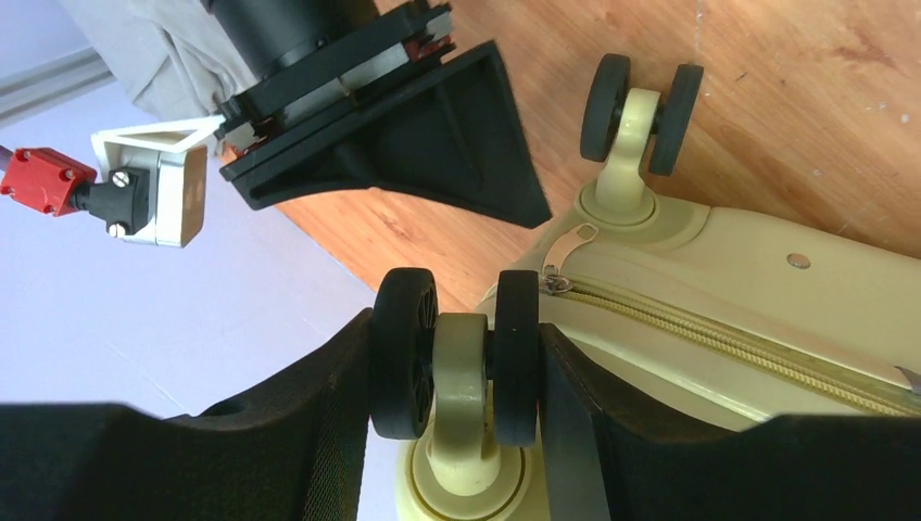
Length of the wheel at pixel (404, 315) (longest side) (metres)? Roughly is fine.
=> 0.05 metres.
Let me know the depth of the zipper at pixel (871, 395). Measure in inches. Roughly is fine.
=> 6 inches.
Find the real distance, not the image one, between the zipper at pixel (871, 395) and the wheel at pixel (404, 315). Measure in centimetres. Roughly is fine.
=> 17 centimetres.
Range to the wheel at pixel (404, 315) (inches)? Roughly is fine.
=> 5 inches.
